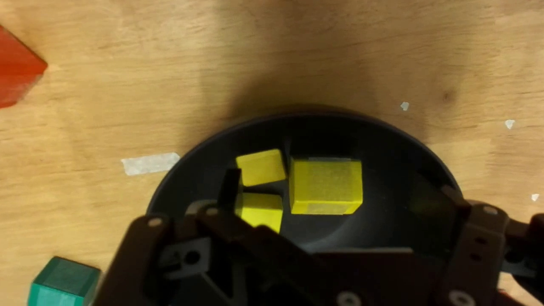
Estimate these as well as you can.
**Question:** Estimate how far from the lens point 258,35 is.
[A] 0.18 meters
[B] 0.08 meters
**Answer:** A

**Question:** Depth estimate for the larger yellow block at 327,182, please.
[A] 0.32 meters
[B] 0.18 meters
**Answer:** B

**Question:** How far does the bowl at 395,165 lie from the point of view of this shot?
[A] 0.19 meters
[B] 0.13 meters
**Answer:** A

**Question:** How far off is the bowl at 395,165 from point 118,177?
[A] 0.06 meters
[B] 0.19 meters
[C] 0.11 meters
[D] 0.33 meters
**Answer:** B

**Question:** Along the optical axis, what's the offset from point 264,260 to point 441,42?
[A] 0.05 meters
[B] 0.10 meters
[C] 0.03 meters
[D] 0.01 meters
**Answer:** B

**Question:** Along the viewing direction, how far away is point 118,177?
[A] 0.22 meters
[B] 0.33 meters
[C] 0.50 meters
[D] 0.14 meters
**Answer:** A

